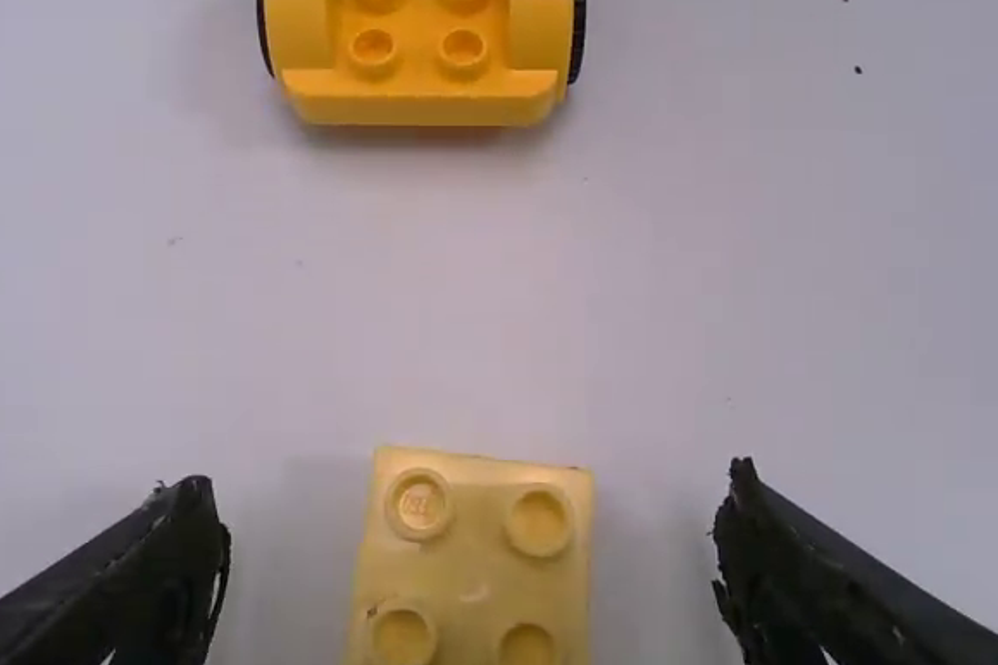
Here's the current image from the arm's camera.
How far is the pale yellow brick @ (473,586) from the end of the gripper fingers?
0.9 centimetres
